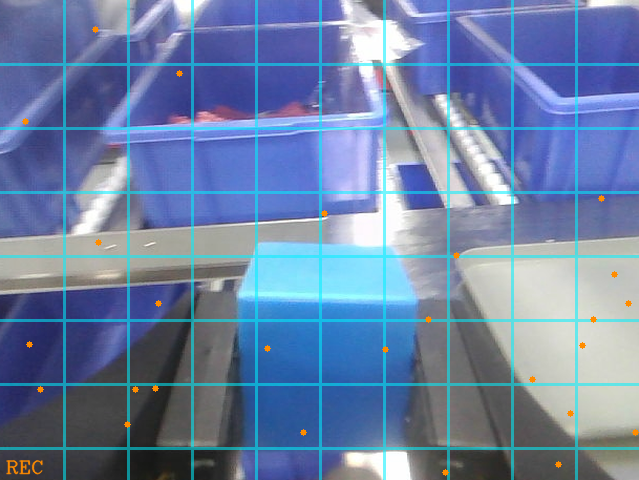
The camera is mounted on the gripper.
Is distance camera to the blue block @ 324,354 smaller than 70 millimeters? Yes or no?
no
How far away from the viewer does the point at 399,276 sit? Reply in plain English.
From the look of it, the point at 399,276 is 112 millimeters from the camera.
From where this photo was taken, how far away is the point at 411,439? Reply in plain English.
Measured from the camera, the point at 411,439 is 99 millimeters away.
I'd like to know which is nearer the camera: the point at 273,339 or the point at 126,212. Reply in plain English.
Depth-wise, of the point at 273,339 and the point at 126,212, the nearer is the point at 273,339.
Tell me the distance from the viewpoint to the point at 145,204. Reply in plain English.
From the lens, the point at 145,204 is about 677 millimeters away.
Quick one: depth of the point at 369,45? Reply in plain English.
The point at 369,45 appears at a camera distance of 832 millimeters.
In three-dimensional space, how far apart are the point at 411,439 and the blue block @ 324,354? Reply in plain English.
The point at 411,439 and the blue block @ 324,354 sit about 22 millimeters from each other.
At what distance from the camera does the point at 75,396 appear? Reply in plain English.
From the lens, the point at 75,396 is about 79 millimeters away.
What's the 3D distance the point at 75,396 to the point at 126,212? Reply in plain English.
Measured point to point, the point at 75,396 and the point at 126,212 are 716 millimeters apart.
